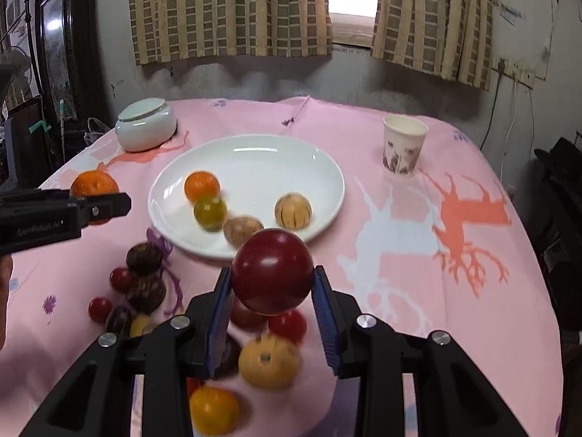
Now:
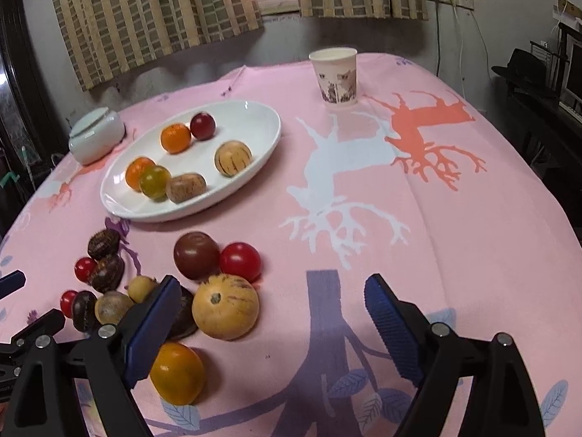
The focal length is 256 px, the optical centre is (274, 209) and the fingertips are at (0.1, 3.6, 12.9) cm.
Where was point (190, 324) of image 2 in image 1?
[233, 368]
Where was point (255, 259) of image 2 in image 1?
[303, 328]
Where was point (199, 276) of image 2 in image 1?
[247, 328]
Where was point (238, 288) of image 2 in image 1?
[287, 355]
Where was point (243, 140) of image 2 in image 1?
[307, 196]
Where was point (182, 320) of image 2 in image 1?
[226, 365]
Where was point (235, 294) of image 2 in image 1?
[283, 359]
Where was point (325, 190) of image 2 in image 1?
[371, 268]
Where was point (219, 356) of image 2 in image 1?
[251, 400]
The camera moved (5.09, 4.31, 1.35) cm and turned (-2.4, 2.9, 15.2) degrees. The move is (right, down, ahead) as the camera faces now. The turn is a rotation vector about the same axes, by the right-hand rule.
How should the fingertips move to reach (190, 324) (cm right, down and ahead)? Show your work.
Match in image 1: (233, 368)
Lens distortion: too large to triangulate
Depth by eye ≈ 16.2 cm
Right of the camera ≈ -6.0 cm
Down from the camera ≈ 8.2 cm
Offset = (right, down, depth) - fingertips = (-6.0, 8.2, 16.2) - (0.1, 3.6, 12.9) = (-6.1, 4.6, 3.3) cm
Would the fingertips close on that exact spot? no
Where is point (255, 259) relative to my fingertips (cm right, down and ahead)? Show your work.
Match in image 1: (303, 328)
Lens distortion: too large to triangulate
Depth by eye ≈ 18.4 cm
Right of the camera = (x - centre x) × depth / focal length = (255 - 274) × 18.4 / 256 = -1.4 cm
Down from the camera = (y - centre y) × depth / focal length = (259 - 209) × 18.4 / 256 = 3.6 cm
Offset = (right, down, depth) - fingertips = (-1.4, 3.6, 18.4) - (0.1, 3.6, 12.9) = (-1.5, 0.0, 5.5) cm
Would the fingertips close on that exact spot? no
